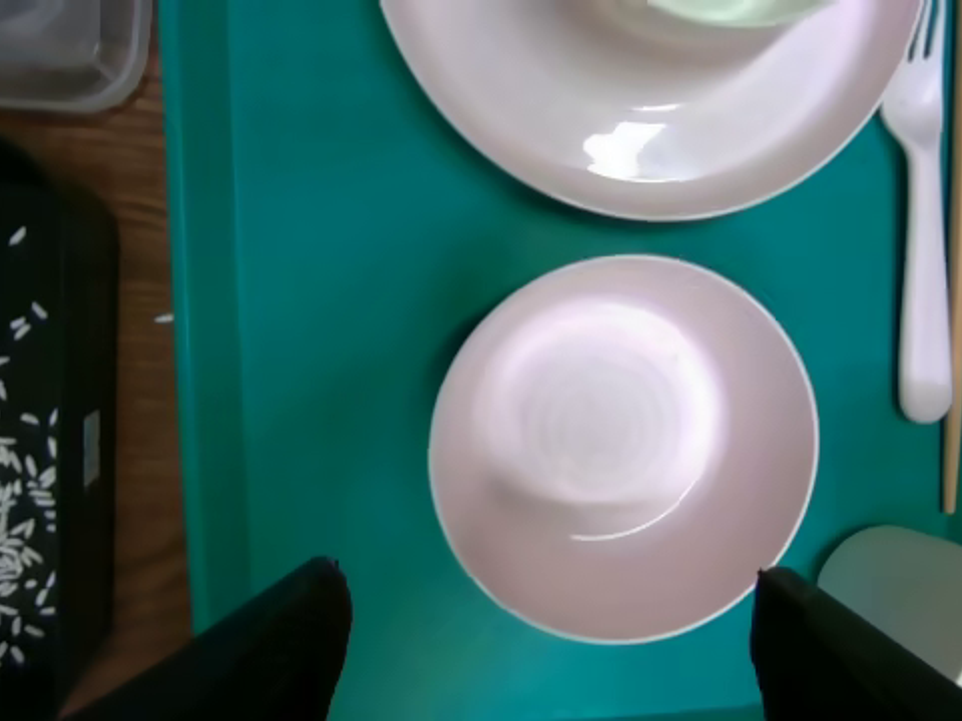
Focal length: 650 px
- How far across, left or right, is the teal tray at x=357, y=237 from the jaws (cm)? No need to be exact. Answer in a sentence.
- The side-to-side move that centers the gripper on the teal tray at x=357, y=237 is 7 centimetres to the left.
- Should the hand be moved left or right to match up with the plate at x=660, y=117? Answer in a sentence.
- Horizontally, the plate at x=660, y=117 is offset from the gripper to the right.
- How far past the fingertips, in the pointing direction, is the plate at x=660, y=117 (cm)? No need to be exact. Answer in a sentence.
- Only counting the approach direction, the plate at x=660, y=117 is forward of the fingertip plane by 17 centimetres.
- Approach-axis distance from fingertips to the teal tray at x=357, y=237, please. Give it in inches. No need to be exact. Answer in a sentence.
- The axial distance from the jaws to the teal tray at x=357, y=237 is 6 inches.
